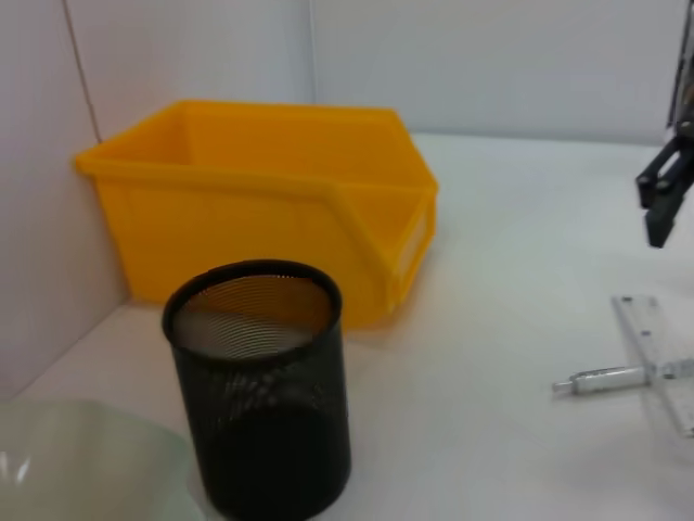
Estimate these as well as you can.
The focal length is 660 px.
Please report the distance between the lens and pixel [599, 355]. I need it in meters.
It's about 0.416 meters away.
Pixel [535, 263] or pixel [642, 385]: which one is nearer the camera?
Looks like pixel [642, 385].
From where the camera sits, does pixel [418, 460] lie nearer than pixel [22, 280]?
Yes
